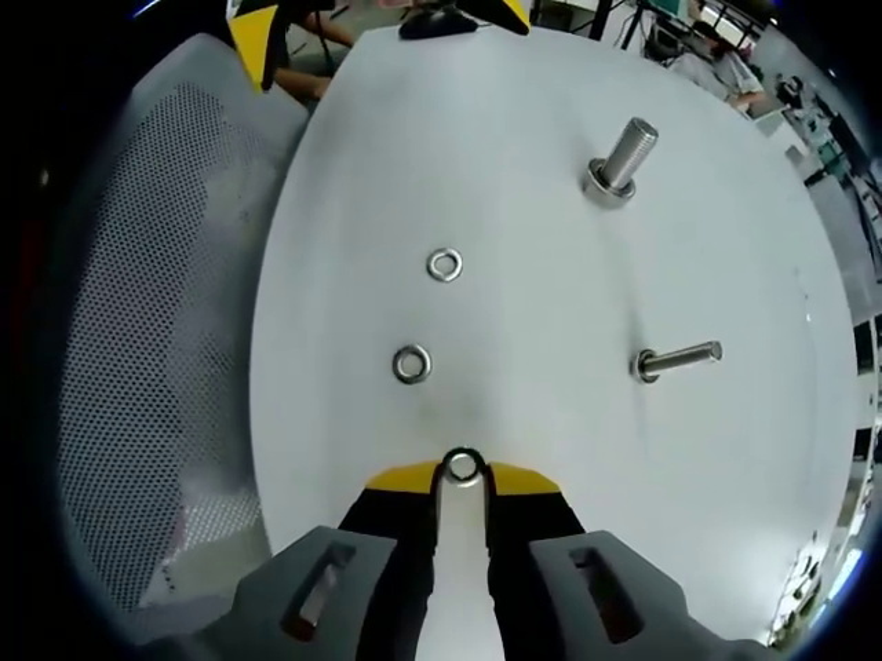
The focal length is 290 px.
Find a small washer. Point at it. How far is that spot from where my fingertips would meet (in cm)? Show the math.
Where the fingertips would meet: at (460, 470), depth: about 12.5 cm
Small washer: at (445, 254), depth: about 15.2 cm
Forward = object depth - fingertip depth = 15.2 - 12.5 = 2.7 cm
Right of the fingertips: about -0.7 cm
Down from the fingertips: about -10.6 cm
Straight-line distance = sqrt(forward^2 + right^2 + down^2) = sqrt(2.7^2 + (-0.7)^2 + (-10.6)^2) = 11.0 cm
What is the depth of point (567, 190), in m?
0.16
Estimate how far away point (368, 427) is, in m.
0.13
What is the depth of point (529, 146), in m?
0.17
